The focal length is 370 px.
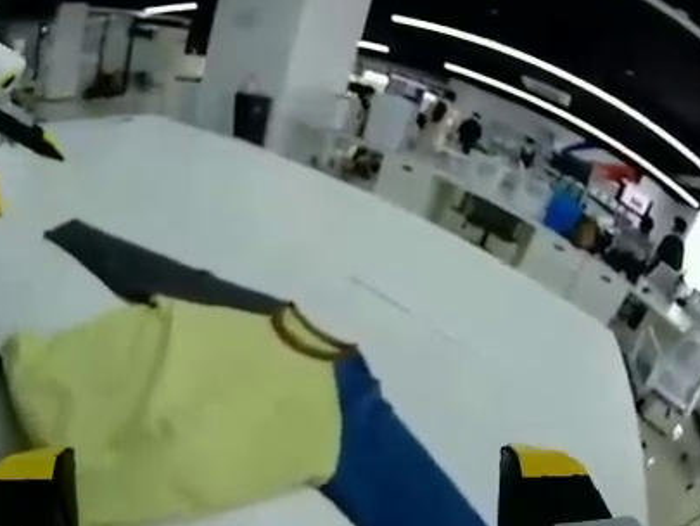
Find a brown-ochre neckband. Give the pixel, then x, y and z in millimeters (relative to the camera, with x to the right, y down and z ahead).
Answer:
[306,333], at (-60, 99, 509)

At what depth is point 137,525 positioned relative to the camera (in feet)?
0.665

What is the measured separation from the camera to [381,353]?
0.526 m

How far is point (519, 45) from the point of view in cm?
409.5

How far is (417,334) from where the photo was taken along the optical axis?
0.601 metres

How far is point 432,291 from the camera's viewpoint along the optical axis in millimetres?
765

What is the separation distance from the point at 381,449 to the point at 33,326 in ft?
1.494

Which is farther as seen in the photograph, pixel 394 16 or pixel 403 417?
pixel 394 16

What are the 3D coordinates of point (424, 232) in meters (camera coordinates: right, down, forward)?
(0.228, -0.093, 1.101)

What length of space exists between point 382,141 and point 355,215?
5.818 ft

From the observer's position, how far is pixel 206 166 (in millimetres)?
1071

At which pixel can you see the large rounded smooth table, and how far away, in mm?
(465,343), 629 mm

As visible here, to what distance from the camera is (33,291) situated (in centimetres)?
37.4

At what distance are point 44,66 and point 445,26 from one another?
689.4cm

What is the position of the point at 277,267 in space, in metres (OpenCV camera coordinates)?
(-0.130, 0.007, 0.650)

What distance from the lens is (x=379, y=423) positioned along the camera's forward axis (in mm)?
403

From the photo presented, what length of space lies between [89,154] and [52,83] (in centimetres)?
665.5

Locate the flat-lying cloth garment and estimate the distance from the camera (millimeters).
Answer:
[197,404], 332 millimeters

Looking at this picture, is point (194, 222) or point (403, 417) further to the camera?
point (194, 222)

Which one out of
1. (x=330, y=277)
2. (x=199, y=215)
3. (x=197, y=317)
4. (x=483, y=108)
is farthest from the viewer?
(x=483, y=108)
